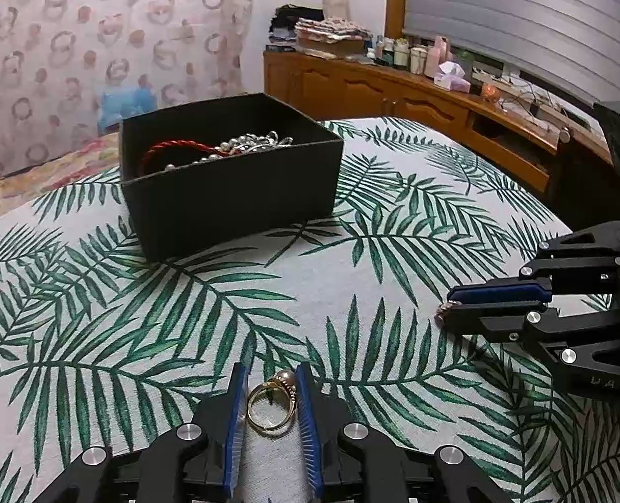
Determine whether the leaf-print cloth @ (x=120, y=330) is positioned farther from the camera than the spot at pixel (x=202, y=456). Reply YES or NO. YES
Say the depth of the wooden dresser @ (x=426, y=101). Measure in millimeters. 1182 millimeters
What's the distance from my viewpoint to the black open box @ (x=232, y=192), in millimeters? 167 millimeters
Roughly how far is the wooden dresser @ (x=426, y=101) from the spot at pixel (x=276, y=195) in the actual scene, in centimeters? 129.2 centimeters
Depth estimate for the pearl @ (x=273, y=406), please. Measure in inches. 4.6 inches
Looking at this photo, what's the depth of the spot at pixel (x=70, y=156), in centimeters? 98.1 centimeters
